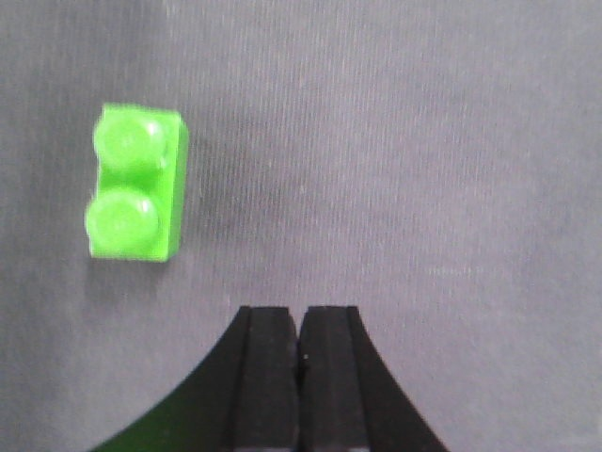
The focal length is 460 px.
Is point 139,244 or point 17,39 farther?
point 17,39

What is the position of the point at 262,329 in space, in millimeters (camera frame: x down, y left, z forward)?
(26, 6, 95)

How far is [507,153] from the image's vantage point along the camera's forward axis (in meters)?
0.247

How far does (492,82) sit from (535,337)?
0.458ft

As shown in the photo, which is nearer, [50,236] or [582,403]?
[50,236]

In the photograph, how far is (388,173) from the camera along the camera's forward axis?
0.244 m

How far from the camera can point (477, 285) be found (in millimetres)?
250

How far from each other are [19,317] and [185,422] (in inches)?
7.86

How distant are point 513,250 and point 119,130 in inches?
8.08

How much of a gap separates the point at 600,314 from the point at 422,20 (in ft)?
0.612

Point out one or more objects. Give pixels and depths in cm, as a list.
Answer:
- conveyor (423, 141): 24.3 cm
- green two-stud block (136, 184): 19.5 cm

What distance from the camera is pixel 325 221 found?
244 mm

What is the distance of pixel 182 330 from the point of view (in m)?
0.237

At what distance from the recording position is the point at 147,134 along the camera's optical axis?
0.613 ft

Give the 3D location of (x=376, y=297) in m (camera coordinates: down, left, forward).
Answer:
(0.049, -0.046, 0.246)

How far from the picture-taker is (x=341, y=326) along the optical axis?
0.314ft

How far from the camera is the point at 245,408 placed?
0.238 feet
